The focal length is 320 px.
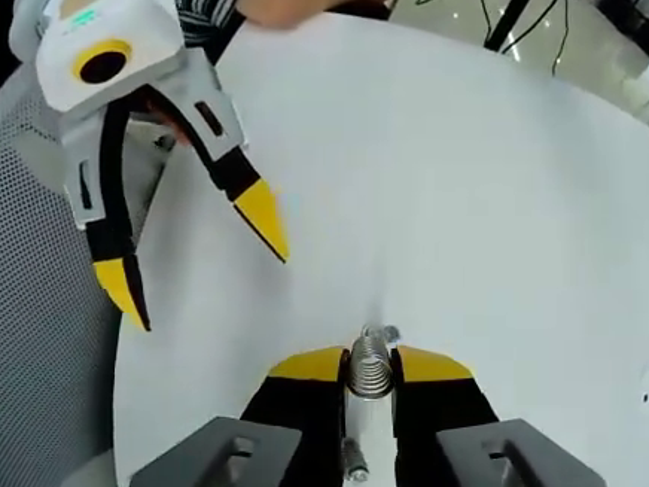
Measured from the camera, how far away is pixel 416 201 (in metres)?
0.269

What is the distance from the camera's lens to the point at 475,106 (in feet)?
1.021

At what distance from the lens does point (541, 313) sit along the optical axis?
24.1cm

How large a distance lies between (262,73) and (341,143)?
0.130 metres

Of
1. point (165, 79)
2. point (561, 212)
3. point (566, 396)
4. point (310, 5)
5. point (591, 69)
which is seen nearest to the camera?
point (165, 79)

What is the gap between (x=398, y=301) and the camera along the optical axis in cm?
24.2

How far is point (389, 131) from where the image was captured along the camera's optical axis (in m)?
0.291

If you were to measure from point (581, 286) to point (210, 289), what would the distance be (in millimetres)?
357

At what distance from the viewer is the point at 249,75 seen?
0.309m

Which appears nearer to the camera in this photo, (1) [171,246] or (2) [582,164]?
(1) [171,246]

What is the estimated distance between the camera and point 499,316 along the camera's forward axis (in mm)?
239

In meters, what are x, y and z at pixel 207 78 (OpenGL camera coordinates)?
(-0.066, 0.088, -0.147)

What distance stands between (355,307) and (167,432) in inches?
7.50

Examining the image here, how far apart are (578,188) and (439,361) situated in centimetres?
34.4

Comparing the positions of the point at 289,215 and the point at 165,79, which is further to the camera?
the point at 289,215

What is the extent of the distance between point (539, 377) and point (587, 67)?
2.675 metres

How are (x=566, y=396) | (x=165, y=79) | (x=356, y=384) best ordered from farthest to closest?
(x=566, y=396)
(x=165, y=79)
(x=356, y=384)

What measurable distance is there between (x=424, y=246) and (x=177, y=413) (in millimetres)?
248

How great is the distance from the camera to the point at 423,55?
1.091 ft

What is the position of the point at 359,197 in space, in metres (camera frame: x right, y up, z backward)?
(0.030, 0.040, -0.268)

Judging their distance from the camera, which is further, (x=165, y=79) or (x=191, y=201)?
(x=191, y=201)

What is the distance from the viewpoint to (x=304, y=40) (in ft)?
1.085

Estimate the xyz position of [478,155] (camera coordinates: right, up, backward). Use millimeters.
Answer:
(158, 89, -289)
